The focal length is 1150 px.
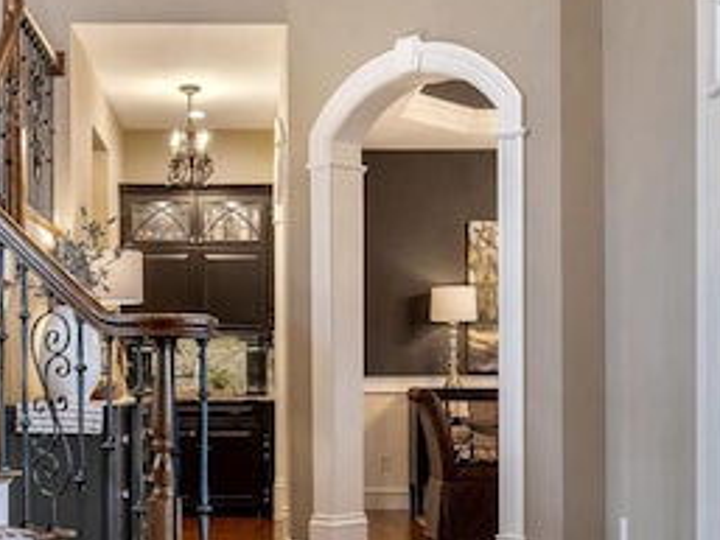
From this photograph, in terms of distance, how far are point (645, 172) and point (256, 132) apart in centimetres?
573

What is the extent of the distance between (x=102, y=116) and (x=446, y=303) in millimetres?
3067

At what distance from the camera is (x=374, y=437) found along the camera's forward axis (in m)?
9.50

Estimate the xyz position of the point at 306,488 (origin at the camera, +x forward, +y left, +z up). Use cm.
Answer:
(652, 31, -125)

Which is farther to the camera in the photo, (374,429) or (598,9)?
(374,429)

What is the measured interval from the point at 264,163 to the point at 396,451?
284 cm

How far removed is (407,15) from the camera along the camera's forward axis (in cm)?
630

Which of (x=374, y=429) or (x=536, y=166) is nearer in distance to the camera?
(x=536, y=166)

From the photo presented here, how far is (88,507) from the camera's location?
15.8 ft

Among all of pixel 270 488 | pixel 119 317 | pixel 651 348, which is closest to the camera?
pixel 119 317

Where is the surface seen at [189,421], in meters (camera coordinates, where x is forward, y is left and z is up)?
(9.21, 1.39, -1.23)

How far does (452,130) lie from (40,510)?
5488 mm

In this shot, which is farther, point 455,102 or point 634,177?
point 455,102

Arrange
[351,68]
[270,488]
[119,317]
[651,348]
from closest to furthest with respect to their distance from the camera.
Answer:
[119,317] < [651,348] < [351,68] < [270,488]

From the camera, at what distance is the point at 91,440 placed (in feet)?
15.4

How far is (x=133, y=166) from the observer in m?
10.3

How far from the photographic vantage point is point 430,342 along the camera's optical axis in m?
9.64

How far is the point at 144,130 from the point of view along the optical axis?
10.4 meters

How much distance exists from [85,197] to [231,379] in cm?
275

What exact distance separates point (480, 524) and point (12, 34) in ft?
13.8

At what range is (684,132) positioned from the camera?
478 centimetres

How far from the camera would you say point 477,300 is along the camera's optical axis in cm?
963

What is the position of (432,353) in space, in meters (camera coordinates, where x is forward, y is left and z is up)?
(9.63, -0.59, -0.70)
